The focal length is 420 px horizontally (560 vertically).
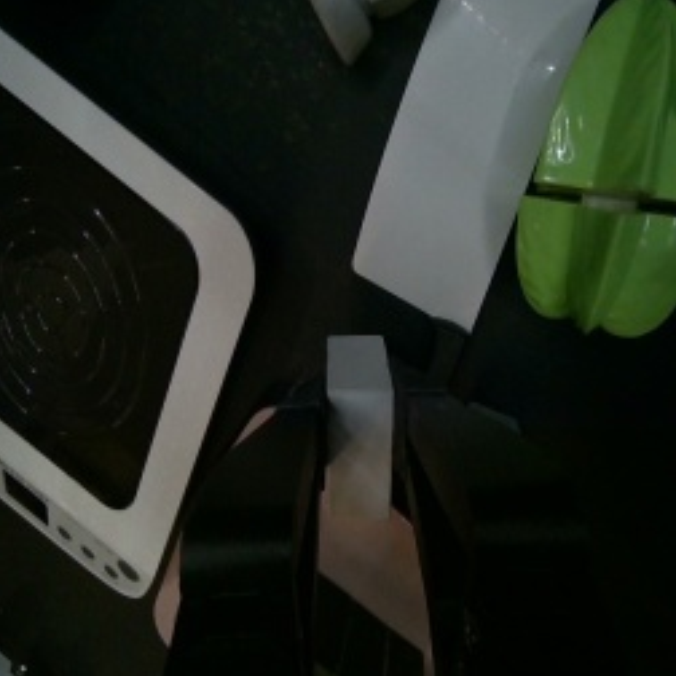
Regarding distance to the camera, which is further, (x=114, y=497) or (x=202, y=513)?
(x=114, y=497)

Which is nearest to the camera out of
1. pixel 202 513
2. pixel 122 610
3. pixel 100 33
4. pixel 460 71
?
pixel 202 513

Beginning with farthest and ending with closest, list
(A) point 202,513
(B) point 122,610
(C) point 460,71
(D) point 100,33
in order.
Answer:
(B) point 122,610 > (D) point 100,33 > (C) point 460,71 > (A) point 202,513

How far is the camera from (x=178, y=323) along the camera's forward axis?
0.167 meters

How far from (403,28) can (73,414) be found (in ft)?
0.610

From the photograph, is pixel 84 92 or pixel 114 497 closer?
pixel 84 92

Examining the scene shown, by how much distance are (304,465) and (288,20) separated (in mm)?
136

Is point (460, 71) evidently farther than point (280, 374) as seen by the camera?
No

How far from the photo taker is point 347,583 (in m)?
0.218

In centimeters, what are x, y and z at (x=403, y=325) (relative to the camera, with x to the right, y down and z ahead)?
(2.8, -0.4, 18.0)

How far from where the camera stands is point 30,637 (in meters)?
0.288

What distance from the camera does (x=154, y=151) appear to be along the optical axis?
15.2 cm

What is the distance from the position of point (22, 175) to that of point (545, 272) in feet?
0.650

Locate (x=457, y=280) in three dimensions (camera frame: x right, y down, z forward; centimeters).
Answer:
(4.8, -1.7, 16.8)

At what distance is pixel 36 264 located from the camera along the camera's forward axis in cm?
17.5

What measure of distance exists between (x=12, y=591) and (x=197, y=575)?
0.303 m

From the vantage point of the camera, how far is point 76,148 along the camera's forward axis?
15.8 centimetres

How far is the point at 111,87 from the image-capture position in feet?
0.600

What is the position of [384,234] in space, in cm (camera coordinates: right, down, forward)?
(1.9, -3.1, 17.0)

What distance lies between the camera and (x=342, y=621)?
0.685 ft

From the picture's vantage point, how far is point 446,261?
168mm

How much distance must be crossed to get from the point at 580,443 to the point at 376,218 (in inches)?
4.40

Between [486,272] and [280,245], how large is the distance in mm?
87
